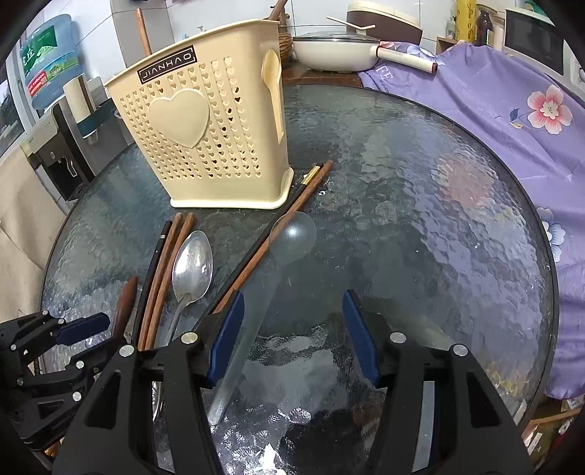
[request] I'm trying to tell which is farther from the camera, the surface at [334, 130] or the surface at [125, 304].
[reply] the surface at [334, 130]
[request] How far is the surface at [221, 186] from where the picture was taken in cm?
[reply] 19.3 cm
[request] Camera distance of the surface at [268, 350] in cm?
[reply] 13.0 cm
[request] Next: depth of the surface at [323, 49] minus depth of the surface at [156, 355]. I need it in cm.
[reply] 40.0 cm
[request] the depth at the surface at [283, 134] in cm?
[reply] 18.8 cm
